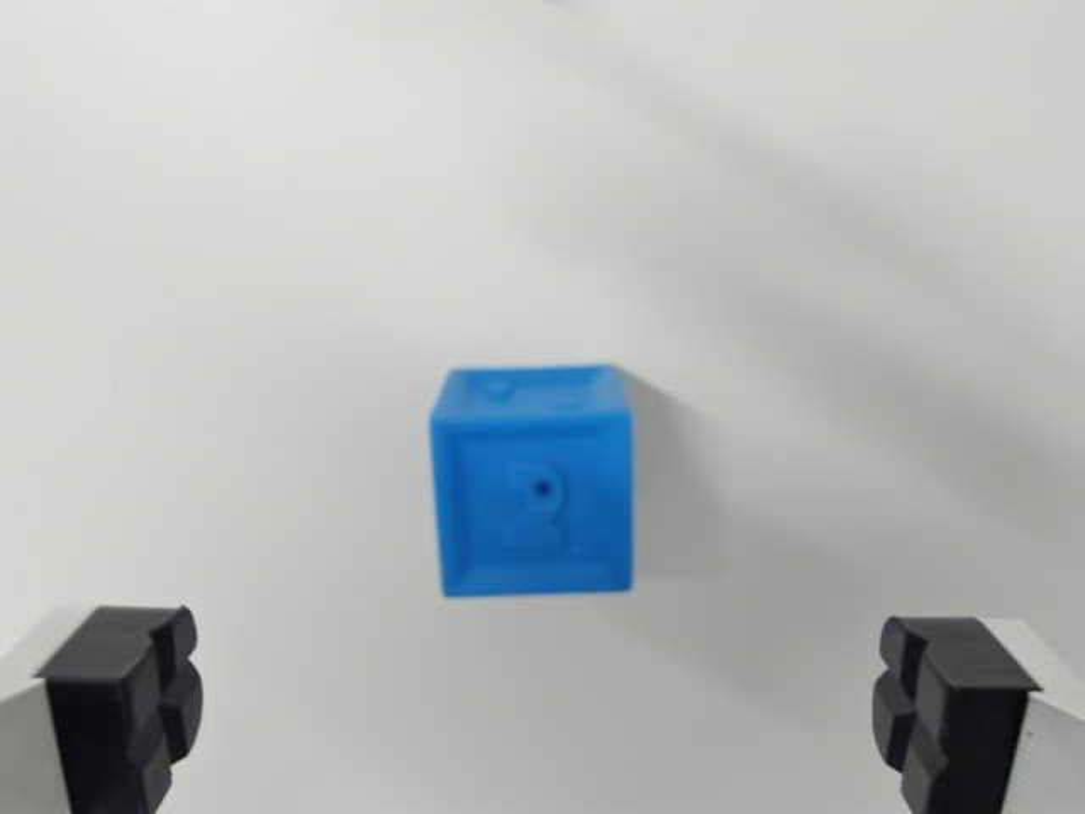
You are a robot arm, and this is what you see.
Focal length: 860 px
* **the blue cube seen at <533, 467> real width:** 5.2 cm
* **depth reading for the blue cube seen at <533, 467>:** 22.7 cm
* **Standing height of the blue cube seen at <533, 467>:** 5.5 cm
